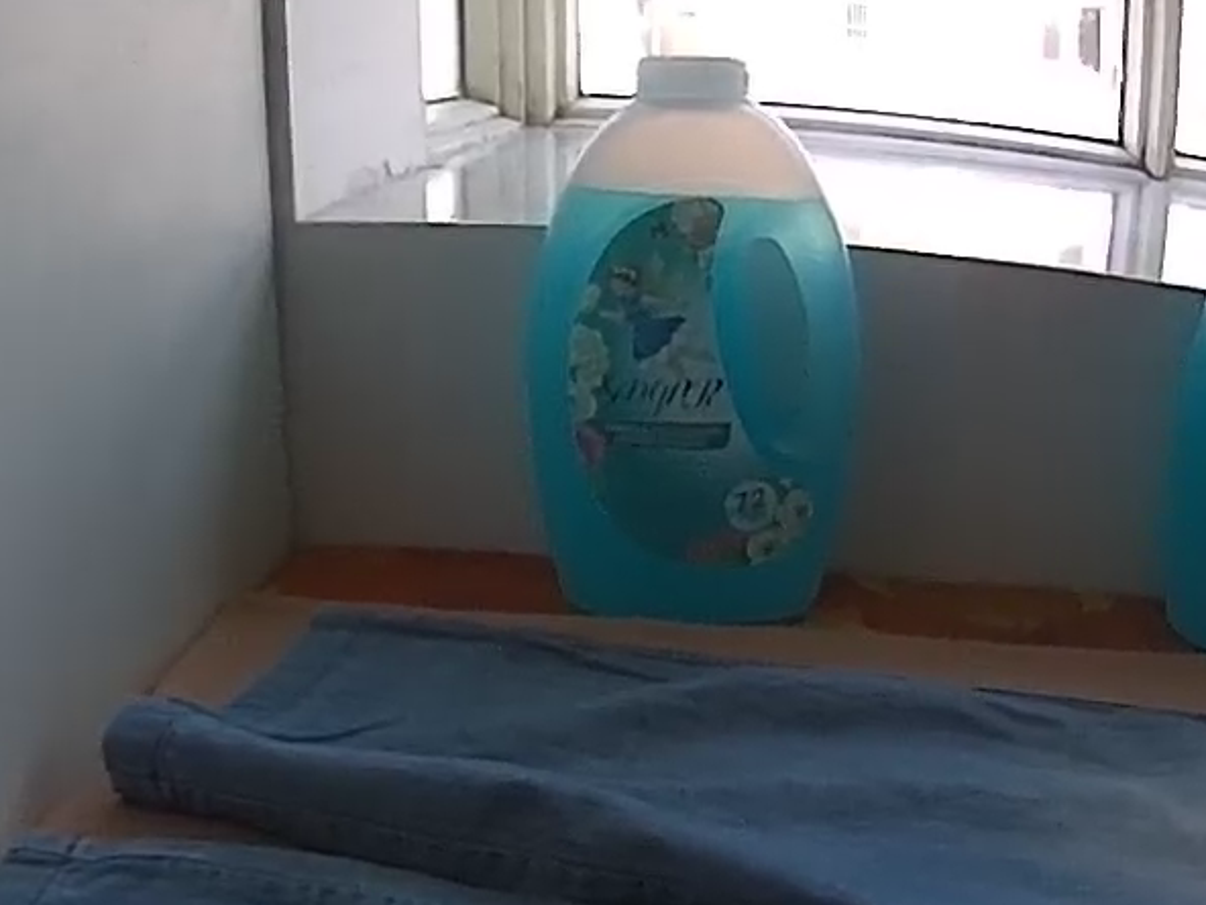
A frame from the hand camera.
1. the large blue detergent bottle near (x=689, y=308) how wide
About 15.3 cm.
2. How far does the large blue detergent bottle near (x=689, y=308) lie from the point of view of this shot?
About 53.3 cm.
